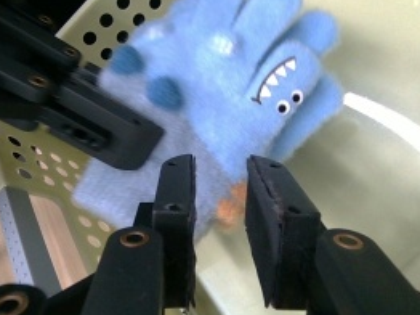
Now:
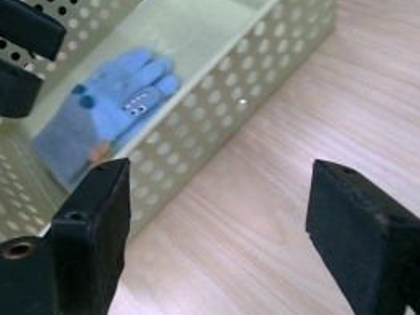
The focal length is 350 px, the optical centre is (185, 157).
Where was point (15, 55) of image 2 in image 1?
[105, 53]
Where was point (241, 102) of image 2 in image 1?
out of view
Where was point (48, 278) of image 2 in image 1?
on the gripper
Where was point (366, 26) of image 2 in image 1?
out of view
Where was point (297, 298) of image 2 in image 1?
out of view
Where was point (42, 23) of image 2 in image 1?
moved
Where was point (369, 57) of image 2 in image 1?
out of view
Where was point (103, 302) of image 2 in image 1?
on the gripper
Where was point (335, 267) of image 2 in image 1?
on the gripper
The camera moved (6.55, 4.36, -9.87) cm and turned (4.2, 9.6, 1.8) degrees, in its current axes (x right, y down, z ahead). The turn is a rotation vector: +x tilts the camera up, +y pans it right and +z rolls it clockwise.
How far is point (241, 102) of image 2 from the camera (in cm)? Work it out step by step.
Same point in image 1: out of view, so can't triangulate
Estimated depth ≈ 23.9 cm
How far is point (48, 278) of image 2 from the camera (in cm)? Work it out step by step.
Same point in image 1: it moves with the camera, so can't triangulate
Estimated depth ≈ 5.9 cm
